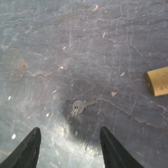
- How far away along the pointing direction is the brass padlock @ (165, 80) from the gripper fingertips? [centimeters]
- Close to 2.0cm.
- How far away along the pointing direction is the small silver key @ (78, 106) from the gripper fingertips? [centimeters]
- Close to 3.6cm.
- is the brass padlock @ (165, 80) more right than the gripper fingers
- yep
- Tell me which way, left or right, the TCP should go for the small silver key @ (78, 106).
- Hmm, right.
